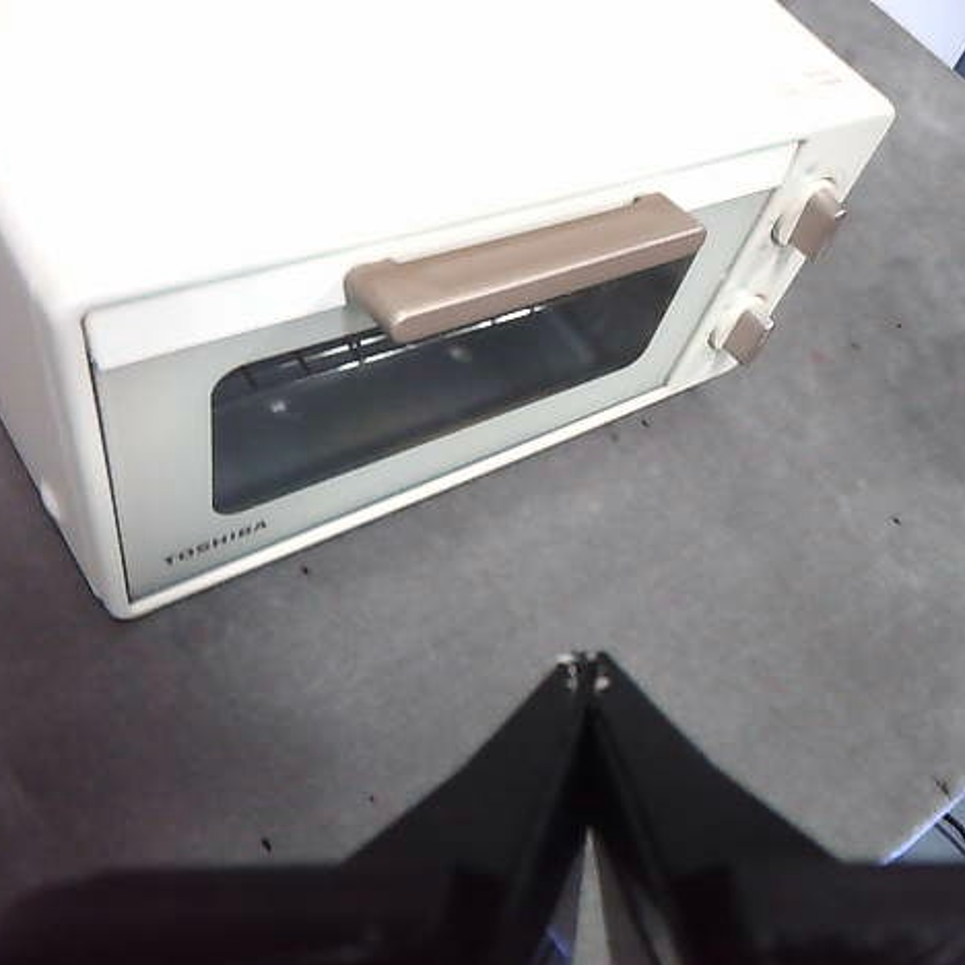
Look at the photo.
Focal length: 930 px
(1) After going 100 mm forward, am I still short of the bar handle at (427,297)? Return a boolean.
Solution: true
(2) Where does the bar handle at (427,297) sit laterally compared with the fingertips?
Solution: left: 0.05 m
